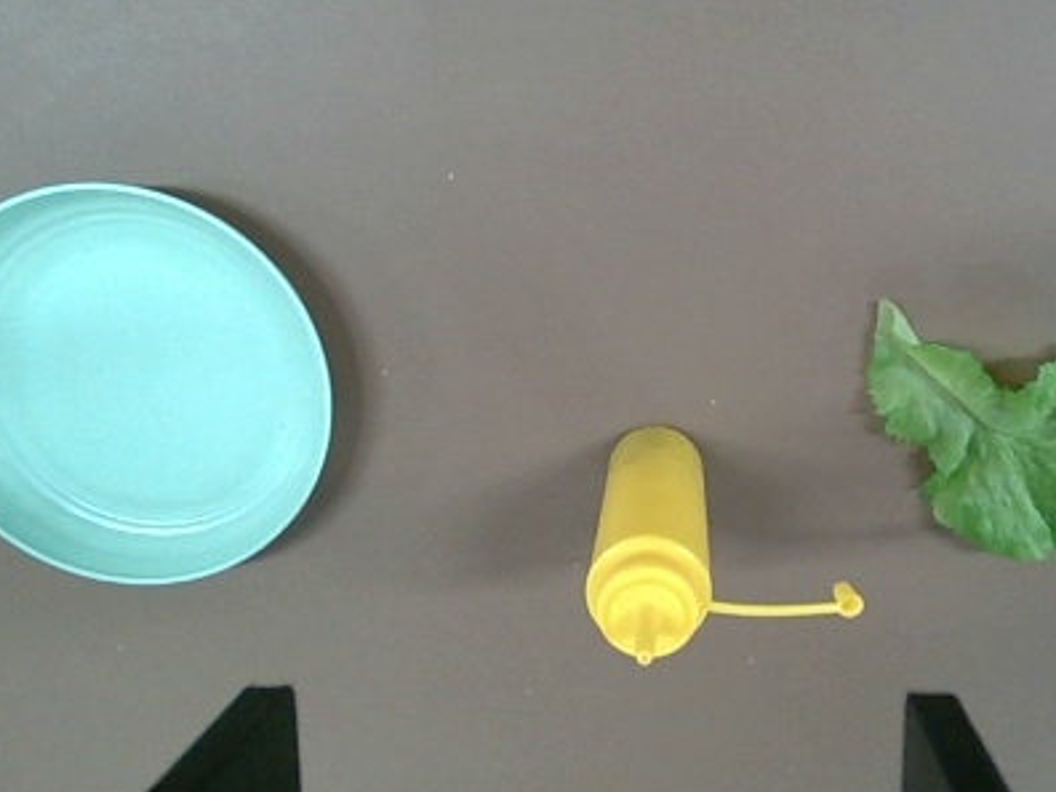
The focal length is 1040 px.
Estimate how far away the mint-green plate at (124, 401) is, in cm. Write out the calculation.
True size ≈ 19.6 cm
Opposite edges: (117, 188), (117, 582)
Size in the image = 582 - 188 = 394 px
Depth = focal length * true size / size in the image = 1040 * 19.6 / 394 = 51.7 cm
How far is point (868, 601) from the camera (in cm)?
54.5
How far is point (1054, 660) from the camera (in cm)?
55.5
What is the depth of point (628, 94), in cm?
47.7
